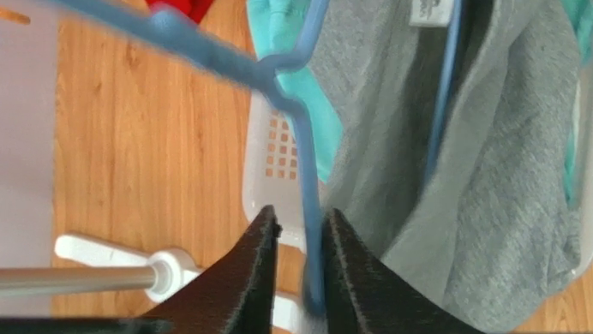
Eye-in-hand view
**Question:** What's the camera depth reading for the surface at <80, 128>? No need to be exact.
**Answer:** 742 millimetres.

**Question:** Measure how much further back the surface at <23, 185> is relative to the surface at <221, 189>. No need to be exact.
**Answer:** 119 millimetres.

**Question:** Which is closer to where the photo was taken from, the surface at <452, 282> or the surface at <141, 165>?
**Answer:** The surface at <452, 282>.

